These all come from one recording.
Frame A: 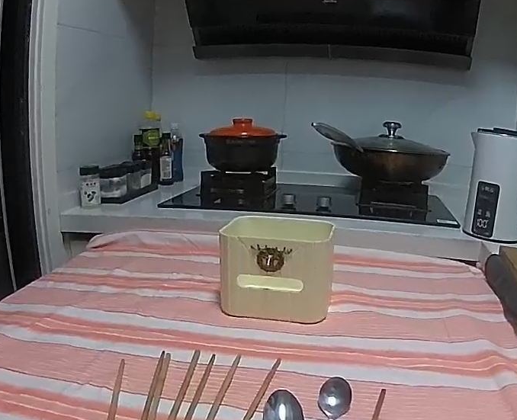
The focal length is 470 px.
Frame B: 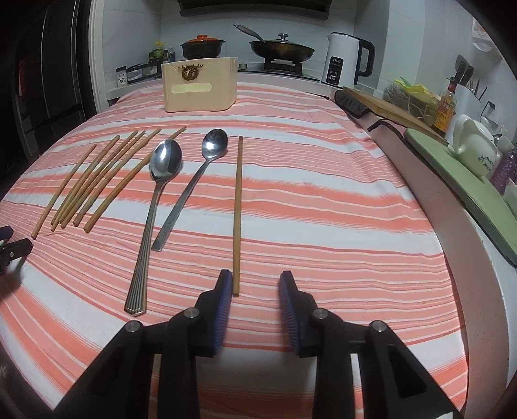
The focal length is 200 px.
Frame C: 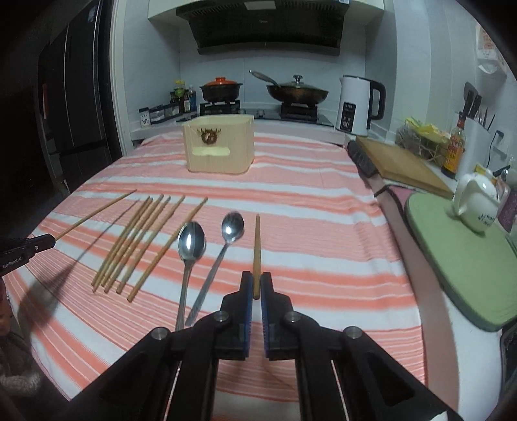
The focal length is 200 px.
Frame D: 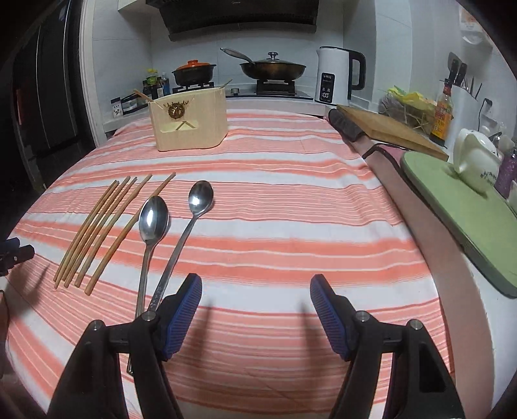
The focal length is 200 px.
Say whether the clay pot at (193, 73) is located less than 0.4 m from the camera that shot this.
no
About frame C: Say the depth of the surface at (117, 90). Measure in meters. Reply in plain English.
I'd say 0.622 m.
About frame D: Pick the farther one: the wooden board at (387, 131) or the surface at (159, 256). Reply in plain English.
The more distant is the wooden board at (387, 131).
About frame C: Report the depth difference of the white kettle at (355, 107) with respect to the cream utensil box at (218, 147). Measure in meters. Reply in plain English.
0.151 m more distance.
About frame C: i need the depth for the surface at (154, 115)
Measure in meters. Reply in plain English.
Roughly 0.863 m.
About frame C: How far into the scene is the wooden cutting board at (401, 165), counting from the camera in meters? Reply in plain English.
The camera is 0.361 m from the wooden cutting board at (401, 165).
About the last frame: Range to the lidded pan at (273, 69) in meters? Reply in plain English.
It's 0.667 m away.
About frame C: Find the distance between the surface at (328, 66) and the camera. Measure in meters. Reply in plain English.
The surface at (328, 66) sits about 0.888 m away.
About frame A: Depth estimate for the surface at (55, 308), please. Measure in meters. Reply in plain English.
Somewhere near 0.698 m.
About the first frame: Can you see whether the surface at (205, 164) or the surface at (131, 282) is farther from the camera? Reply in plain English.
My answer is the surface at (205, 164).
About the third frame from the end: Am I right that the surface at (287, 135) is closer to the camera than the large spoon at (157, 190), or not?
no
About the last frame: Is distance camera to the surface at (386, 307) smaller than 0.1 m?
no
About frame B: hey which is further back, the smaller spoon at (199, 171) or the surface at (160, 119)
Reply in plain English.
Farther: the surface at (160, 119)
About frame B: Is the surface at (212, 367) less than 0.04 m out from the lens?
no
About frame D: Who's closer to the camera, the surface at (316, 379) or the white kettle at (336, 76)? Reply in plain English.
It's the surface at (316, 379).
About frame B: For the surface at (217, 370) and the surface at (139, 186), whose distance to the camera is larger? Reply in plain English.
The surface at (139, 186) is the more distant one.
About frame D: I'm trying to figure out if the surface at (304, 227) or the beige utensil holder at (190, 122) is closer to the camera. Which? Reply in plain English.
That would be the surface at (304, 227).
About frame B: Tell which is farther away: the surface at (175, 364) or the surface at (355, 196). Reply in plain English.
The surface at (355, 196).
